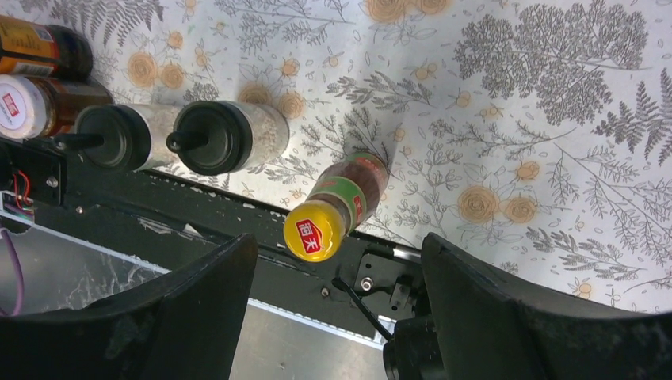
please estimate depth for the black-capped jar at (230, 136)
(1) 71.9 cm (2) 27.3 cm (3) 44.3 cm
-> 2
please estimate depth for the yellow-capped sauce bottle at (339, 205)
(1) 20.3 cm (2) 39.5 cm
-> 1
Is the black-capped jar at (230, 136) positioned to the left or right of the gripper in this frame?
(1) left (2) right
-> 1
